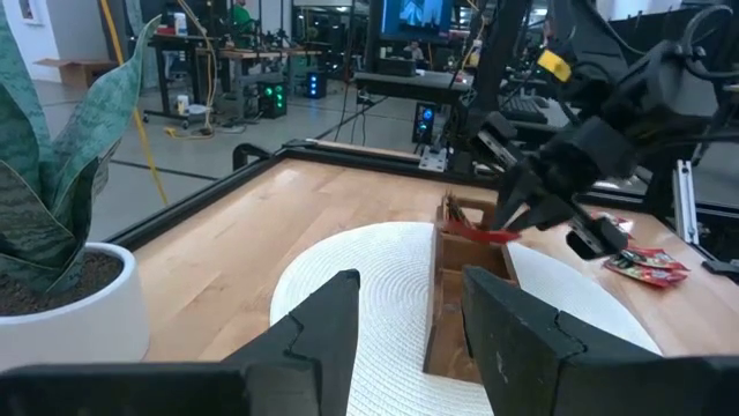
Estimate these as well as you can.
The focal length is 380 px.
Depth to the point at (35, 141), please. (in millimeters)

Around 216 mm

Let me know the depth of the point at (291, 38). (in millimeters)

Around 4106 mm

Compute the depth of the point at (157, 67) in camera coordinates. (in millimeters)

Around 3673 mm

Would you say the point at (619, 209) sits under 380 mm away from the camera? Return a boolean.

False

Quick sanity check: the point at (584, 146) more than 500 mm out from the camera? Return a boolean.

False

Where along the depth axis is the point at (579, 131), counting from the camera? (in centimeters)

Around 33.7 cm

